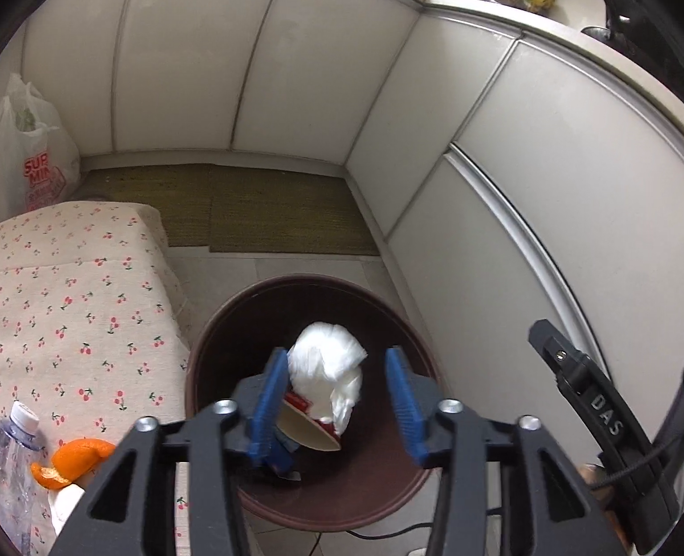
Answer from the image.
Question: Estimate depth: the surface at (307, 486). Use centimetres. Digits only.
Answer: 30

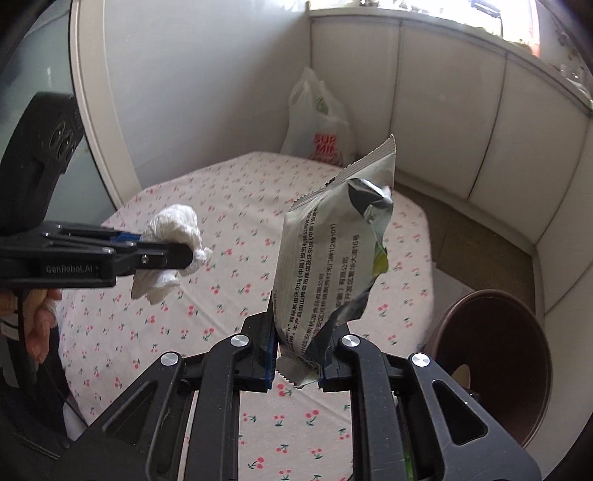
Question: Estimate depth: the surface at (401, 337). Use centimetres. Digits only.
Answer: 24

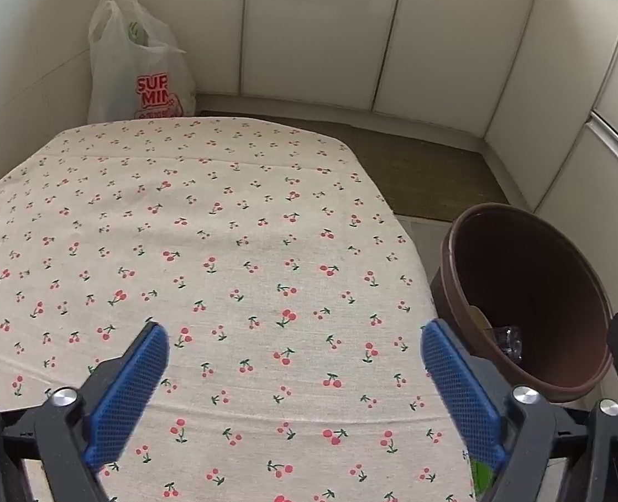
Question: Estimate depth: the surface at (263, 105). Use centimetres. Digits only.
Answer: 96

